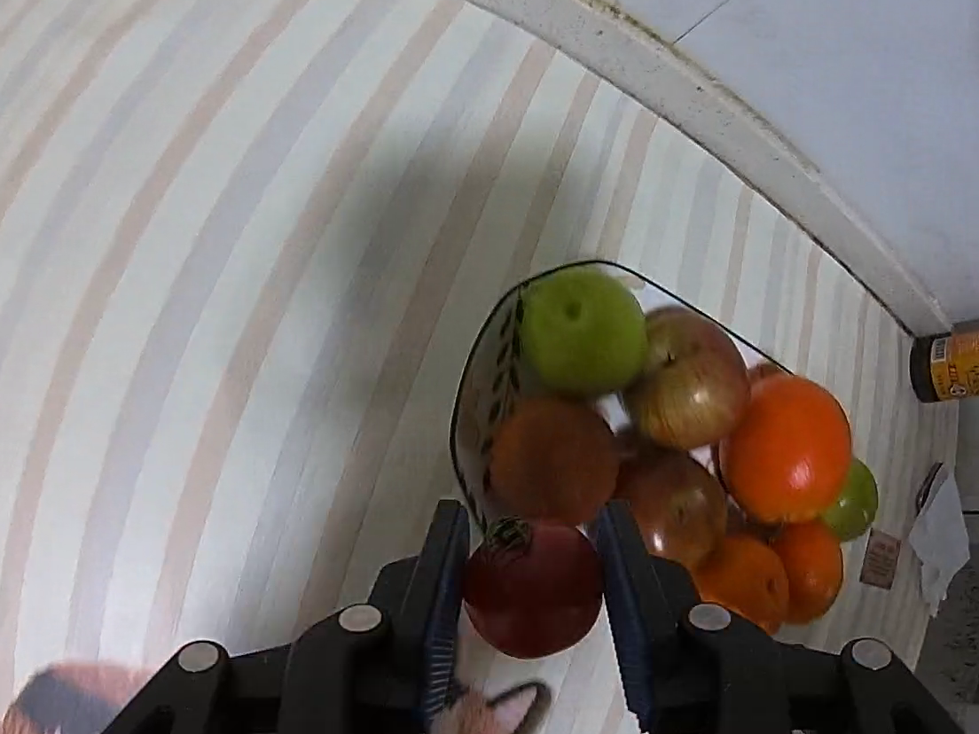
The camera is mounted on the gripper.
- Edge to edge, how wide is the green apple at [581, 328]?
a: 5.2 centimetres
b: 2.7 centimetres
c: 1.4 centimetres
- a
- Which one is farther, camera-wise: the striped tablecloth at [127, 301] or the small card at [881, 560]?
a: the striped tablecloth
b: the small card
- b
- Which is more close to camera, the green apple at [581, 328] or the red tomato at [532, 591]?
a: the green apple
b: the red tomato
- b
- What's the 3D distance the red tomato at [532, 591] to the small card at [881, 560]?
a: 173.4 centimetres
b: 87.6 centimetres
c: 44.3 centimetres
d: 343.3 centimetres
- c
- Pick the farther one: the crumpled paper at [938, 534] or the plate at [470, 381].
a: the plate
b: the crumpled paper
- b
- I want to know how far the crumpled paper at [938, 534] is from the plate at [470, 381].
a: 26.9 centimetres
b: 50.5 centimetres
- b
